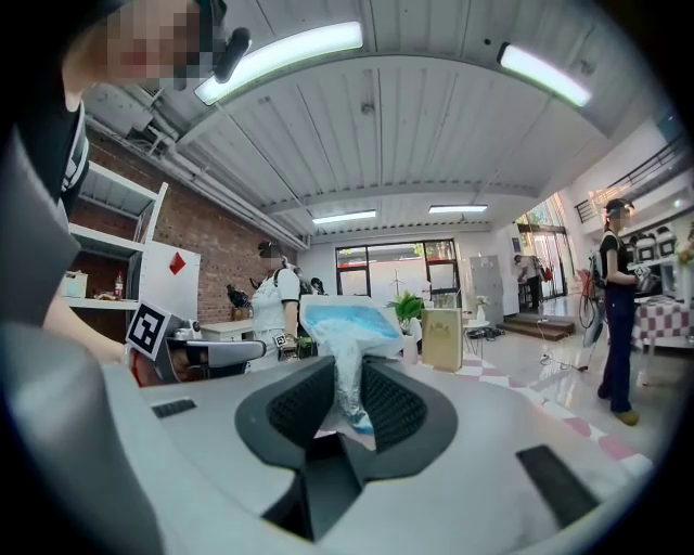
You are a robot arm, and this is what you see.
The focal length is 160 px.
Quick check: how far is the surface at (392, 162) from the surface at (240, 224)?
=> approx 2.80 m
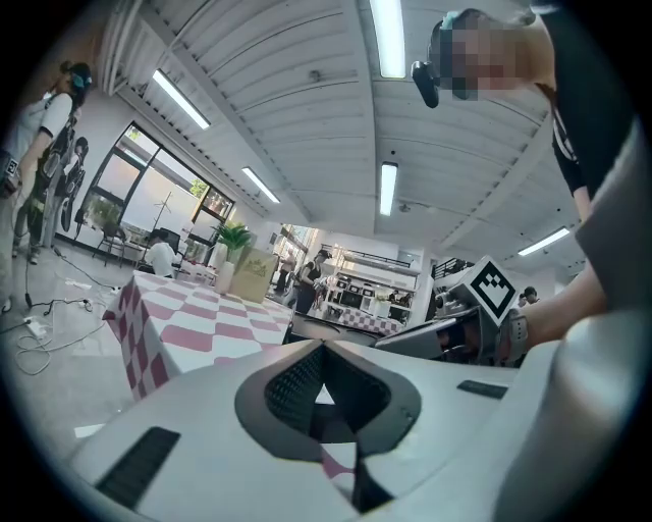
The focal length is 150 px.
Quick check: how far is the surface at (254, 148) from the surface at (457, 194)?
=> approx 3.60 m
